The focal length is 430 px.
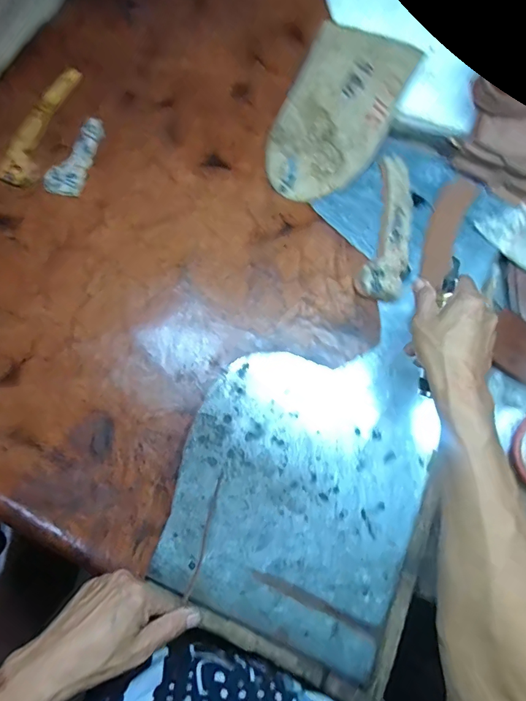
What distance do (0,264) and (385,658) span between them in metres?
0.641

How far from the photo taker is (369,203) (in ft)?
1.894

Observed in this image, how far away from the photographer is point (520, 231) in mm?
559

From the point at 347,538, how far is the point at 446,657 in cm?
16.3

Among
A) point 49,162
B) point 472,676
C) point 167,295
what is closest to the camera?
point 472,676

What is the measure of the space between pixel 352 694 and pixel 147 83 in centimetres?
80.5

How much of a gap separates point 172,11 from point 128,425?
622 mm

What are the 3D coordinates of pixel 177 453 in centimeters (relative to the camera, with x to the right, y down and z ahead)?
(-9.9, 11.9, 50.0)

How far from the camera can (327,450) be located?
496 millimetres

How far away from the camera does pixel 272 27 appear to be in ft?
2.098

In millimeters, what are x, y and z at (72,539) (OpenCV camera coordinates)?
(-208, 206, 471)

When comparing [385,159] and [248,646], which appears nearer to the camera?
[248,646]

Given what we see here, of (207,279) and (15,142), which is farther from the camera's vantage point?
(15,142)

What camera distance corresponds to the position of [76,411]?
0.517 m

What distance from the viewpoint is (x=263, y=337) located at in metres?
0.536

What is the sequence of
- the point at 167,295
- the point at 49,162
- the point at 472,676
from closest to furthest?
the point at 472,676, the point at 167,295, the point at 49,162

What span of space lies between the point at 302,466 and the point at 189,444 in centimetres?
13.2

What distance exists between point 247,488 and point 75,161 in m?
0.501

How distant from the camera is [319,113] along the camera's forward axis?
596mm

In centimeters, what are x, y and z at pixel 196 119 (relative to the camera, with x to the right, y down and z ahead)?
(-9.4, -32.8, 61.5)

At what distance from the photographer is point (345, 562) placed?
45.6cm

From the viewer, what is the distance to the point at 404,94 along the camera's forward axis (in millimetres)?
596

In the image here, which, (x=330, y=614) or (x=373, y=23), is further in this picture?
(x=373, y=23)
